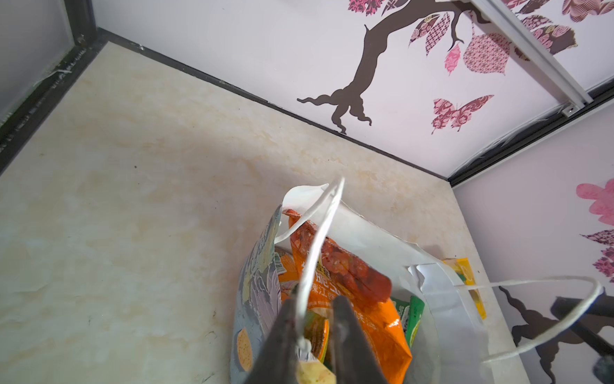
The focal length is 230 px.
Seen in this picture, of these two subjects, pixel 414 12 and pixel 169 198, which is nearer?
pixel 169 198

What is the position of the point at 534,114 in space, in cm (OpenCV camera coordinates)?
(73.2, -23.3, 71.7)

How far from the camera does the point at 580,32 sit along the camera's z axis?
0.508 meters

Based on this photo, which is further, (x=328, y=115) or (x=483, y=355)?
(x=328, y=115)

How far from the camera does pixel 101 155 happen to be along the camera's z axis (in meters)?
0.373

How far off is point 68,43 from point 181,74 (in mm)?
201

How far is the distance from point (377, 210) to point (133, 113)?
0.575 metres

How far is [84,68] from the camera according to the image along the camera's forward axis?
0.422 m

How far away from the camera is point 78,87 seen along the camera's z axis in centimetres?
40.0

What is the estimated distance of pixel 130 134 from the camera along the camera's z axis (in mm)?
408

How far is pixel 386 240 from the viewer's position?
0.817 ft

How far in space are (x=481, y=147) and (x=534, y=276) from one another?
0.423 m

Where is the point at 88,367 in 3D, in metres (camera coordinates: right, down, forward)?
(-0.243, 0.182, 0.277)

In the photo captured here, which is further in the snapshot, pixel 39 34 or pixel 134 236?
pixel 39 34

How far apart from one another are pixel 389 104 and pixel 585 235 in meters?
0.626

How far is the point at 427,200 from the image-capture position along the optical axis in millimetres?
776

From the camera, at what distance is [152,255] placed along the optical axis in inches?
13.75

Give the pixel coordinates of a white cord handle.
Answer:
(314,248)
